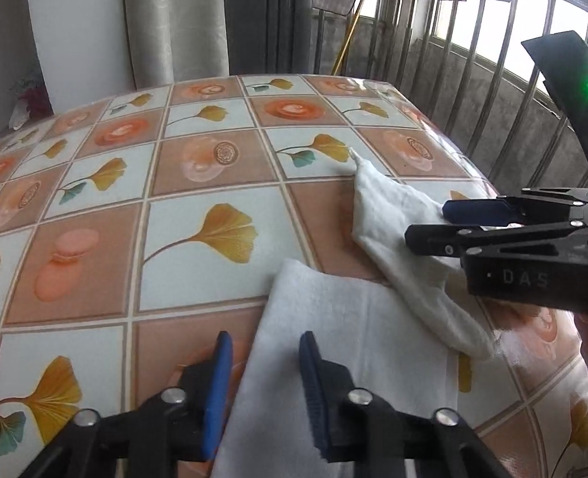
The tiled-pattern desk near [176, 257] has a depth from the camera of fifteen centimetres.
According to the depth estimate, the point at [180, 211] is eighteen centimetres from the camera.
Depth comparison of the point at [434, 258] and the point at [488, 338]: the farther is the point at [434, 258].
